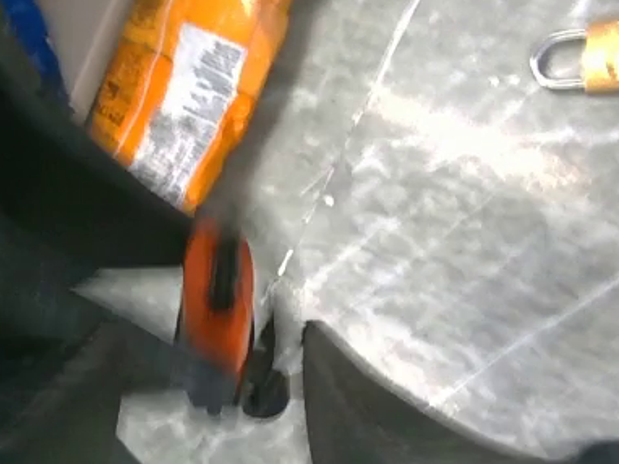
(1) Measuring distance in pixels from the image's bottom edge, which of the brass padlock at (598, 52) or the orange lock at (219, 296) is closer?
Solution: the orange lock
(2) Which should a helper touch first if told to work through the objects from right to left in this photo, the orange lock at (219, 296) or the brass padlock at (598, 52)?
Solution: the brass padlock
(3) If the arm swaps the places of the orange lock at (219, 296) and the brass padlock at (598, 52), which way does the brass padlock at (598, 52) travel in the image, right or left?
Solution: left
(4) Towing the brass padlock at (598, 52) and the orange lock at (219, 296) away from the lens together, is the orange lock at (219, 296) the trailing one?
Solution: yes
